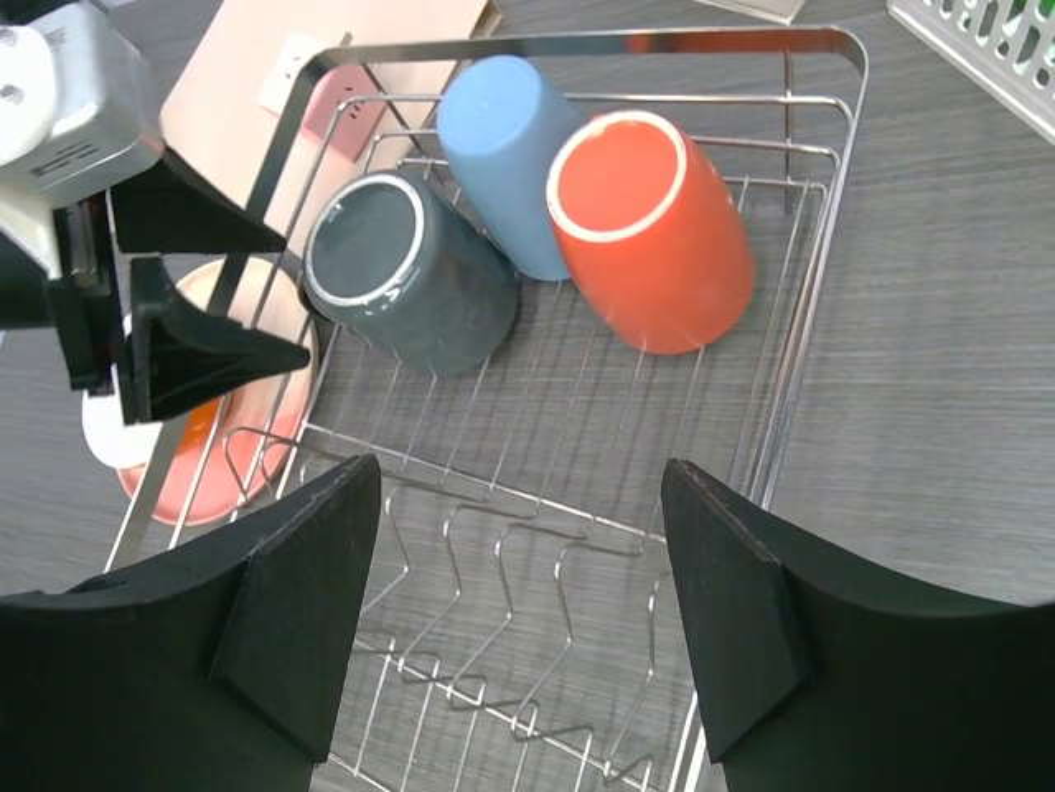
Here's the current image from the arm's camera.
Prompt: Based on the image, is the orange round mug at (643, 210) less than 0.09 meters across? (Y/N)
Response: Y

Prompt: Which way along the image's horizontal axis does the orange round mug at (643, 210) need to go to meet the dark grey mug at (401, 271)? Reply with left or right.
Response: Left

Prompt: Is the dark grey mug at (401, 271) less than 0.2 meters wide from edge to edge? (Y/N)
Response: Y

